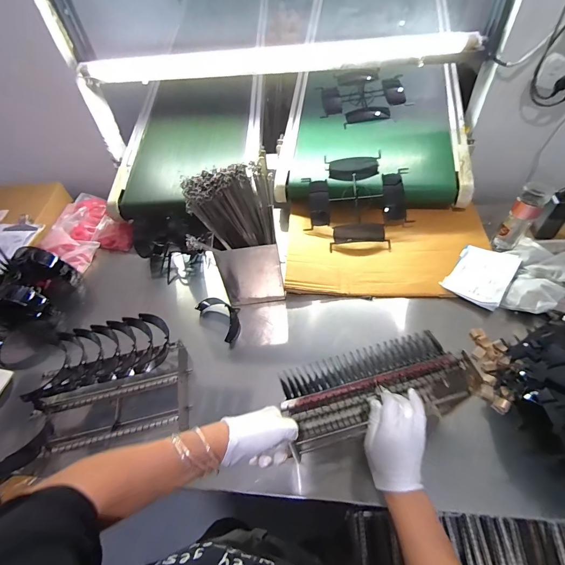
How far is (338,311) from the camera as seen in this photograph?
83.8 centimetres

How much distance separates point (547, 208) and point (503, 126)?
1.052 ft

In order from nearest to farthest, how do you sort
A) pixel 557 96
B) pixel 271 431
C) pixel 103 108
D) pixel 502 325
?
pixel 271 431
pixel 502 325
pixel 557 96
pixel 103 108

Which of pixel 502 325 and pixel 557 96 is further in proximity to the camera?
pixel 557 96

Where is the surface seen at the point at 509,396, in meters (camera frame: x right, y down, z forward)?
(0.445, 0.224, 0.634)

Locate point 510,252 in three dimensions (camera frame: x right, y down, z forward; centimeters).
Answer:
(60.5, -8.0, 86.0)

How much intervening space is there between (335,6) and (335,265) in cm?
200.3

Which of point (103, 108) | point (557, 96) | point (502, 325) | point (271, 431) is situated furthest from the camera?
point (103, 108)

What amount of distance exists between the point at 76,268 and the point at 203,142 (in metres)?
0.584

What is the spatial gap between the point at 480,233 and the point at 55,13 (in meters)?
1.413

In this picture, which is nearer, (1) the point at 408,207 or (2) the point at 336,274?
(2) the point at 336,274

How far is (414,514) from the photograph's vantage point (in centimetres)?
43.3

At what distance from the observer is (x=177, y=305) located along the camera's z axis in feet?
3.025

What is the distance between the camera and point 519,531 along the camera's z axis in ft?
2.906

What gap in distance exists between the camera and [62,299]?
937 millimetres

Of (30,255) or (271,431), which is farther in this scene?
(30,255)

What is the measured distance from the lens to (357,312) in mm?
835

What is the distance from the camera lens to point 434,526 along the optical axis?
1.376ft

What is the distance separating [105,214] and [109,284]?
0.294m

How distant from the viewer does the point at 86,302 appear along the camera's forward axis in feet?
3.239

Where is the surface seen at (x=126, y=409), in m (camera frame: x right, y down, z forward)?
(-0.346, 0.283, 0.720)

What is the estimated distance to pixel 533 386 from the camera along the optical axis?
0.677 metres

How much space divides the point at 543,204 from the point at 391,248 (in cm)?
37.2
